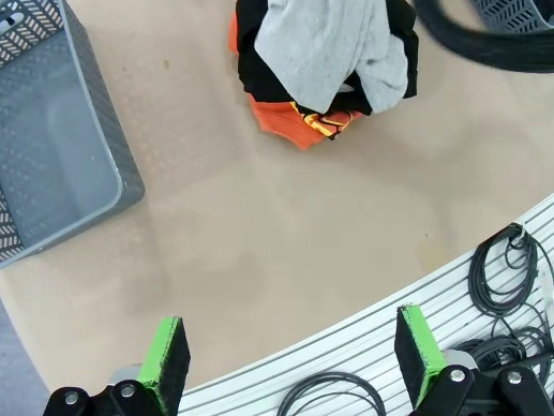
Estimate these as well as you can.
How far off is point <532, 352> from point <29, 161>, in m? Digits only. 0.996
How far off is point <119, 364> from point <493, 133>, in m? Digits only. 0.636
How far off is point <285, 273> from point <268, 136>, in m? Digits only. 0.177
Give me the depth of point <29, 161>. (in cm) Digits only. 45.9
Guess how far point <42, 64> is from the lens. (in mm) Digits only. 458
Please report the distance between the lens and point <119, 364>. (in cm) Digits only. 47.5
